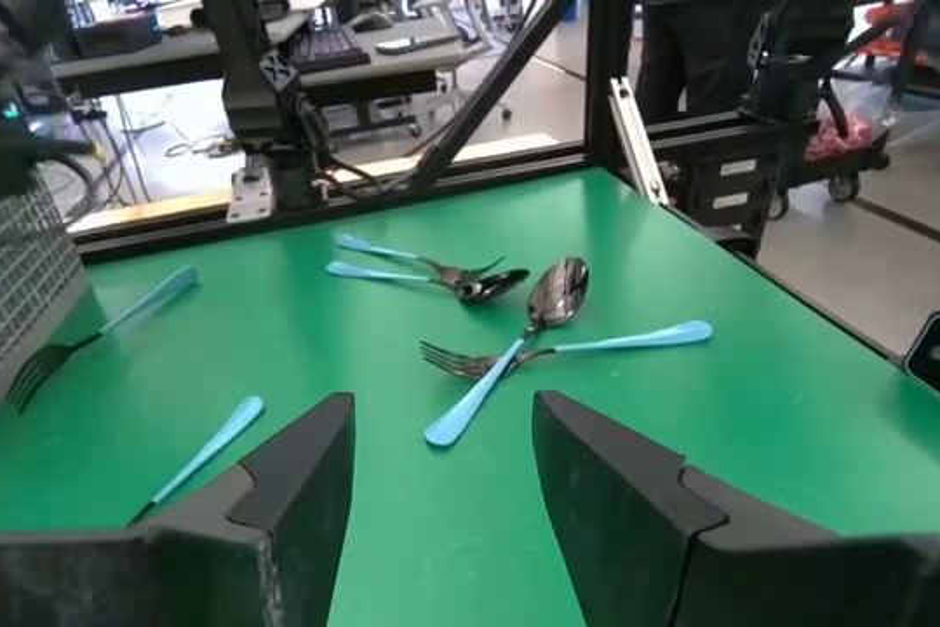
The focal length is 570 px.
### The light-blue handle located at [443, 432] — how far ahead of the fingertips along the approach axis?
204 millimetres

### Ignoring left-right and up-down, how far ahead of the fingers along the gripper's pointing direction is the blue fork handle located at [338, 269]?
424 millimetres

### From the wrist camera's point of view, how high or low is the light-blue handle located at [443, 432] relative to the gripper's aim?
down by 128 millimetres

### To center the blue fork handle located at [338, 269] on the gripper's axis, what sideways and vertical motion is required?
left by 73 millimetres; down by 83 millimetres

